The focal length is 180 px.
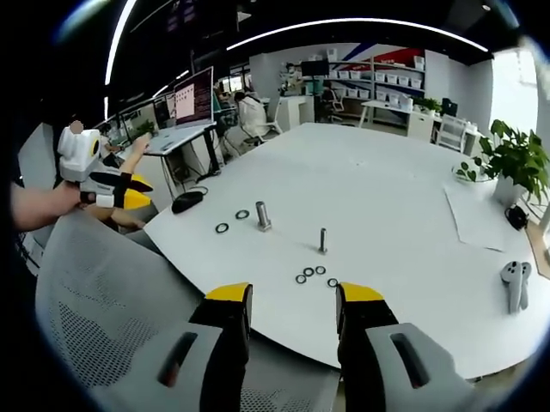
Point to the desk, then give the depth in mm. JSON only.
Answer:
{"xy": [387, 197], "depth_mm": 430}

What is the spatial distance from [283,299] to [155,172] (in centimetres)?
196.6

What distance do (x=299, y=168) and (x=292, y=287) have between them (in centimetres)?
42.6

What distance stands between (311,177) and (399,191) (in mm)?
274

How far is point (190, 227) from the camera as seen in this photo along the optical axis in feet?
1.42

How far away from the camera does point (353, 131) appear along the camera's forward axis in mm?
936

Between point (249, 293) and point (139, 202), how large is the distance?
0.24m

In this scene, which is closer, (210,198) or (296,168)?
(210,198)

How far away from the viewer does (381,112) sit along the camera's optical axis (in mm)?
3618

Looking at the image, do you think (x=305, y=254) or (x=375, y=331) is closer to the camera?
(x=375, y=331)

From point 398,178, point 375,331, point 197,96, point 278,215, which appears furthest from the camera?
point 197,96

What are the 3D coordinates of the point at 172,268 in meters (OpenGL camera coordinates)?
(-0.246, -0.138, -0.335)

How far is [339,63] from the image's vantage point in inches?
140.19

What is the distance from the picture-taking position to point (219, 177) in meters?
0.64

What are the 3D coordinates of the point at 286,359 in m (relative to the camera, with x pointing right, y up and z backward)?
(0.006, -0.211, -0.184)

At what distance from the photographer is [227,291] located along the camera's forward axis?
92 millimetres

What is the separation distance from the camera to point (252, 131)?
9.608 feet

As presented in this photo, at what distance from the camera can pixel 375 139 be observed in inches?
31.68
